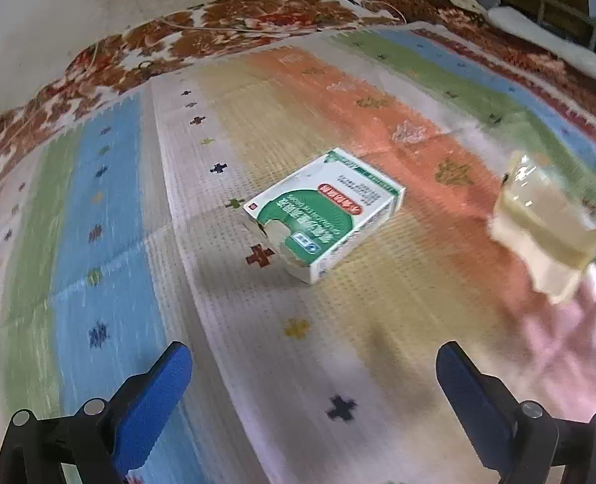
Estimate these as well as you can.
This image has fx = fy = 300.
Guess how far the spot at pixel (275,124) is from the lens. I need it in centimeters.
32.3cm
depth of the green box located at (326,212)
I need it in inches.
8.0in
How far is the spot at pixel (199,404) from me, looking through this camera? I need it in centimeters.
15.6cm
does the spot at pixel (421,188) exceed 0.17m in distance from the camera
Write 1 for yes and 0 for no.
1
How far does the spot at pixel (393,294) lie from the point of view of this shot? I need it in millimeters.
188mm
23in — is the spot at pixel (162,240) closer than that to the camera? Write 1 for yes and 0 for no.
1
